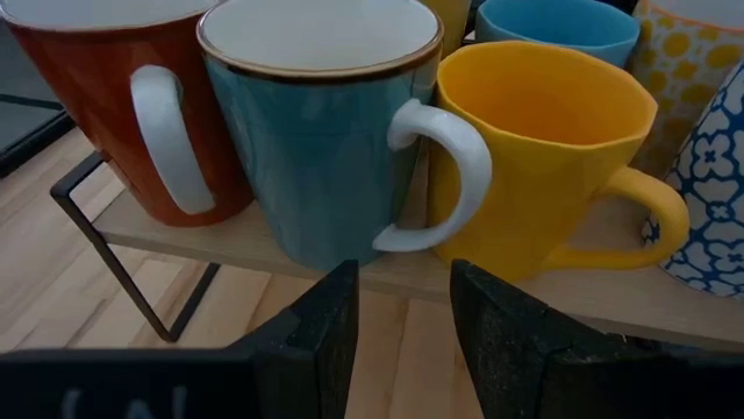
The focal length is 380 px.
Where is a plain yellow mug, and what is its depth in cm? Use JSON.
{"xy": [546, 151], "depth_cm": 12.5}
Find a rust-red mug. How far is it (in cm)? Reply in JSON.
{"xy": [105, 105], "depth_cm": 15.4}
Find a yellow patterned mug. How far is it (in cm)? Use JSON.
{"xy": [686, 58], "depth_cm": 19.9}
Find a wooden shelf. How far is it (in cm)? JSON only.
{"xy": [233, 238], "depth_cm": 22.2}
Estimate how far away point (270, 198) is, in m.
0.165
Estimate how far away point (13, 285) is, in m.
0.349
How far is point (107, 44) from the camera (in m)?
0.137
